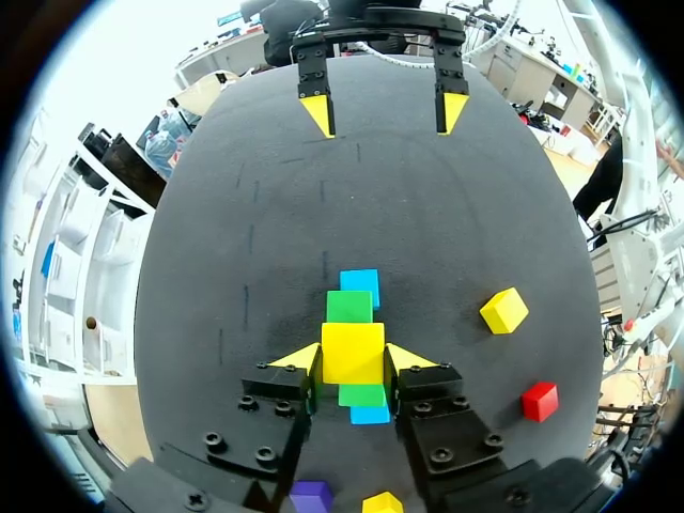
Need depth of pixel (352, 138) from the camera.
The camera is 27.3 cm from pixel (352, 138).
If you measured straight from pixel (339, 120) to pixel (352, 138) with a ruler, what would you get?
Estimated: 5.2 cm.
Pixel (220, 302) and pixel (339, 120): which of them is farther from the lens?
Pixel (339, 120) lies farther out.
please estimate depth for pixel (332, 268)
Maybe 21.4 cm.
